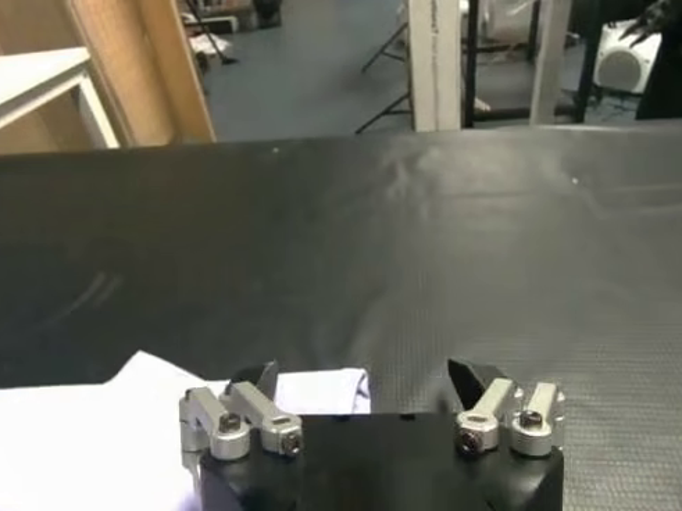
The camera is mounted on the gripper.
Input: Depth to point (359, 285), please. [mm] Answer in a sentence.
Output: From the viewpoint of this photo, point (359, 285) is 309 millimetres away.
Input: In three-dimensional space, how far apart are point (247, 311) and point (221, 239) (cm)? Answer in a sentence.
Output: Taking depth into account, point (247, 311) and point (221, 239) are 9 centimetres apart.
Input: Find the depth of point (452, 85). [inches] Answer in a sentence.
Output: The range from the camera to point (452, 85) is 44 inches.
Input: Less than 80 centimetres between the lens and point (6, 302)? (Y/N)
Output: Y.
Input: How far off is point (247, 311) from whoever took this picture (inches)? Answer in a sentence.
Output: In this image, the depth of point (247, 311) is roughly 12 inches.
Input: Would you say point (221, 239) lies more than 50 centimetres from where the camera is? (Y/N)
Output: N.
